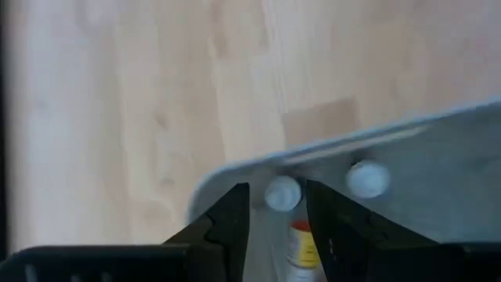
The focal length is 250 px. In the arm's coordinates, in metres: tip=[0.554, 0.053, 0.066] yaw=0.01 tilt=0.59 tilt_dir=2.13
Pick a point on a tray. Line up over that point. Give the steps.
Tray: at (438, 165)
Where the gripper would land: (287, 187)
Offset right in the image ≈ 0.077 m
Offset up in the image ≈ 0.011 m
Image right, in the arm's axes = (cos(yaw), sin(yaw)) = (cos(0.01), sin(0.01)) = (1.000, 0.010)
Image up, in the arm's axes = (-sin(yaw), cos(yaw)) = (-0.010, 1.000)
Move = offset right · image right + offset up · image up = 0.077 · (1.000, 0.010) + 0.011 · (-0.010, 1.000) = (0.077, 0.012) m
Target = tip + move = (0.554, 0.053) + (0.077, 0.012) = (0.631, 0.065) m
Length of the move = √(0.077² + 0.012²) = 0.078 m
Lined up before the move (within 0.02 m)? 0.078 ≥ 0.02, so no
